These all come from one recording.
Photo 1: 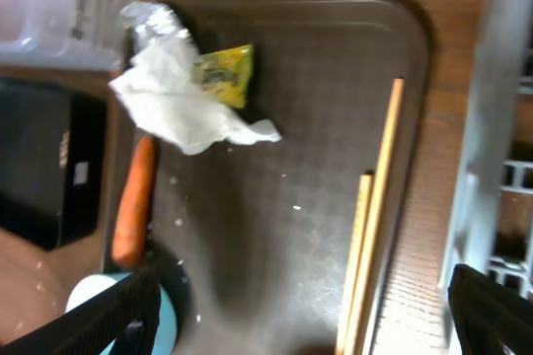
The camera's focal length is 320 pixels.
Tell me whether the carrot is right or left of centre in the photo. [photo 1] left
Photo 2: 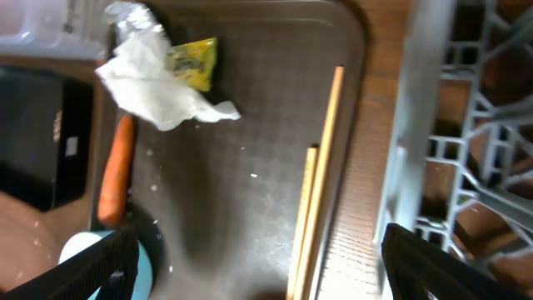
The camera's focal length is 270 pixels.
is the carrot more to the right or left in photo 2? left
